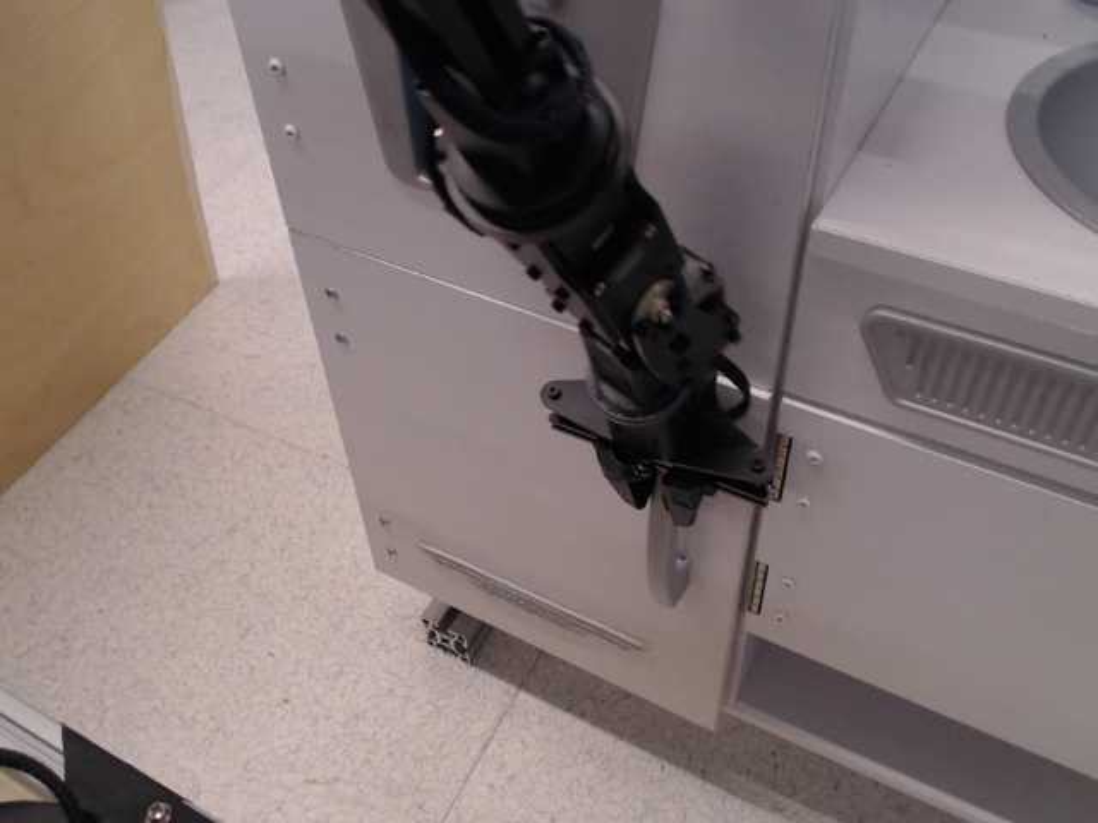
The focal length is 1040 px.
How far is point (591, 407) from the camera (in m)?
0.434
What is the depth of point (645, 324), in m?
0.320
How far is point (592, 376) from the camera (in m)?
0.388
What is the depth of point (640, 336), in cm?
32.2
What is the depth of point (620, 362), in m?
0.352
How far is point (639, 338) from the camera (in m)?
0.322
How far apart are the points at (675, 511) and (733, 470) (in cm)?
5.6
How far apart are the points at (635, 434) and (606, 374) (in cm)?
4.0
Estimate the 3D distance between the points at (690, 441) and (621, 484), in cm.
5.1
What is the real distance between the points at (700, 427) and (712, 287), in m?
0.081
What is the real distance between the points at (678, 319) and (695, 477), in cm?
11.0
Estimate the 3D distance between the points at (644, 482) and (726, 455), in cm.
7.1
